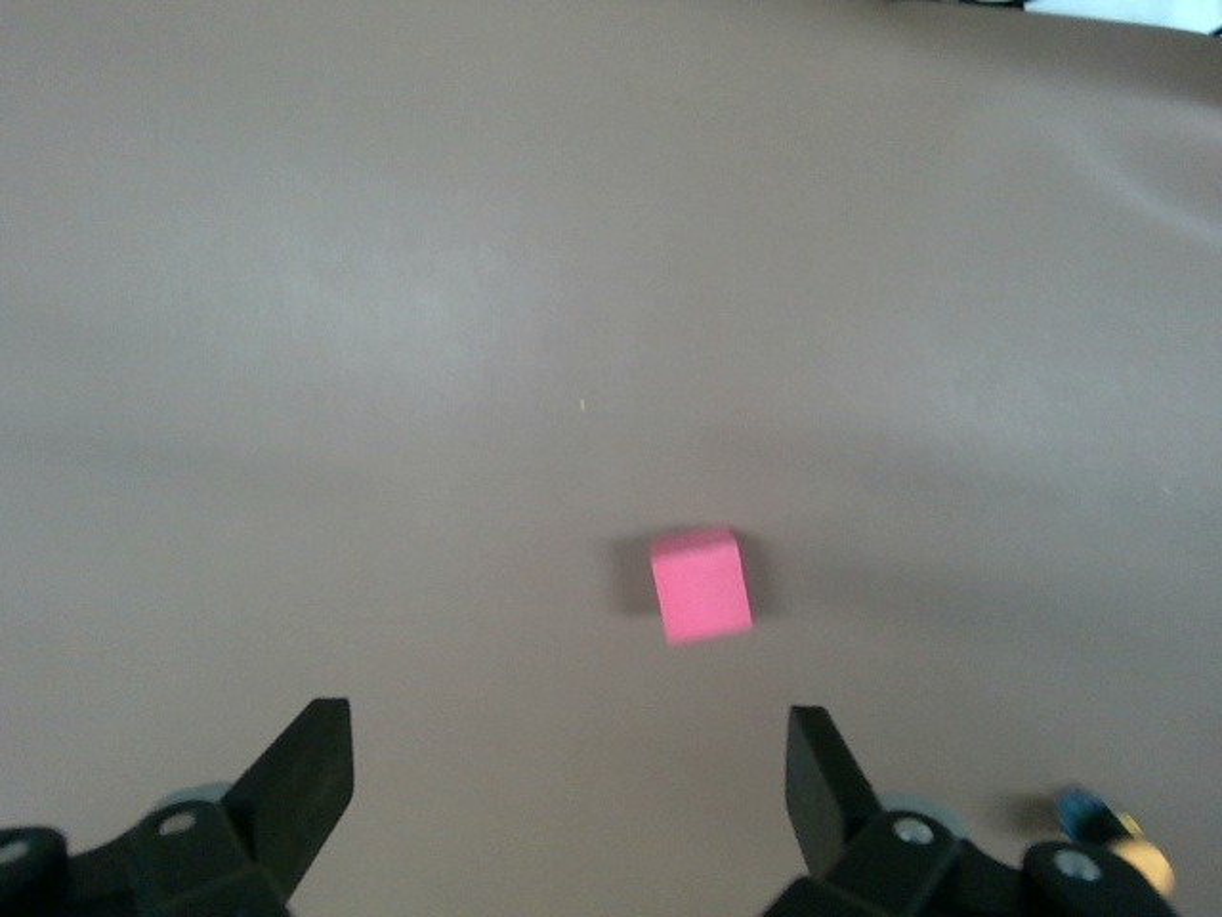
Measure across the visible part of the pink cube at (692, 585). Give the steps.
Physical size: about 5.9 cm
Endpoints: (656, 592), (743, 576)
Size in the image = sqrt((743 - 656)^2 + (592 - 576)^2) = 88 px
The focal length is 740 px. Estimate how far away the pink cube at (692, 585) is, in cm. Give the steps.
Depth = focal length * physical size / size in the image = 740 * 5.9 / 88 = 49.6 cm
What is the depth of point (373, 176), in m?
0.537
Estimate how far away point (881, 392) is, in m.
0.541
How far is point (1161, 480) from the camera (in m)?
0.540
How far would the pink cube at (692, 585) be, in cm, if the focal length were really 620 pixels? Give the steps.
Depth = focal length * physical size / size in the image = 620 * 5.9 / 88 = 41.6 cm
